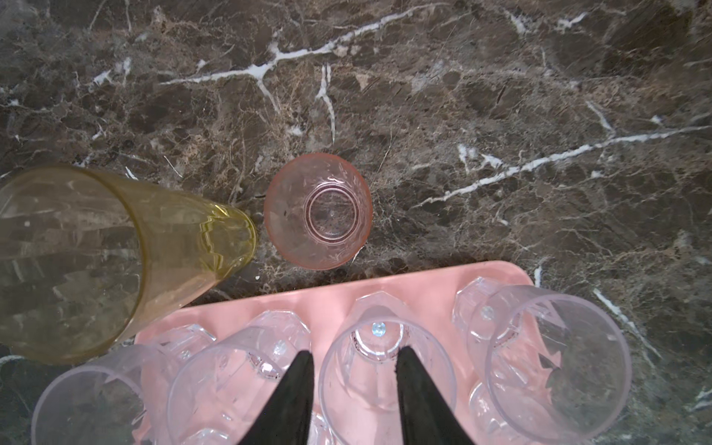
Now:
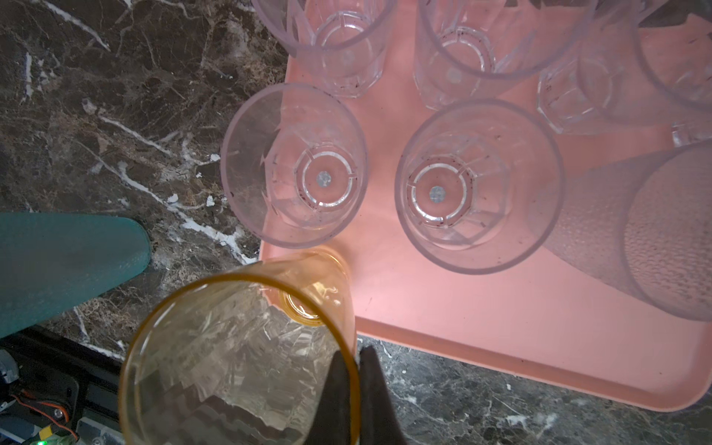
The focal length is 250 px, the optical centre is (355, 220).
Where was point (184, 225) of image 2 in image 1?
out of view
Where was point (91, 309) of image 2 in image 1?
out of view
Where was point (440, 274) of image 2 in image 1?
out of view
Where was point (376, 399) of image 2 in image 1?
on the gripper
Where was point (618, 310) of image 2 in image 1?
out of view
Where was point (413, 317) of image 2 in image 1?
out of view
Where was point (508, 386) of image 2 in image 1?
out of view
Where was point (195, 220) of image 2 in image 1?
out of view
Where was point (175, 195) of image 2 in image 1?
out of view
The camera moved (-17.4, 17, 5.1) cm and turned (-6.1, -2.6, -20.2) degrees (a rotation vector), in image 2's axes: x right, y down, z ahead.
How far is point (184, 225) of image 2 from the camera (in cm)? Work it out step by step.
In image 1: out of view, so can't triangulate
Depth ≈ 24.7 cm
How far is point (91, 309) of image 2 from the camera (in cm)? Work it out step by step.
In image 1: out of view, so can't triangulate
Depth ≈ 26.6 cm
